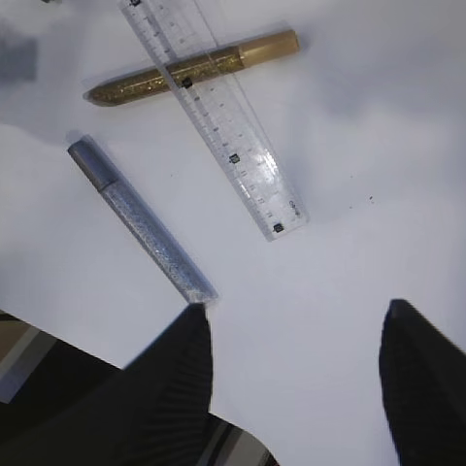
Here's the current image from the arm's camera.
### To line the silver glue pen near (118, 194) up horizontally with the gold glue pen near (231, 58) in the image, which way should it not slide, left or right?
left

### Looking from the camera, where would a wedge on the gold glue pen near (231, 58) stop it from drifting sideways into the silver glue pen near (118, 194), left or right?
left

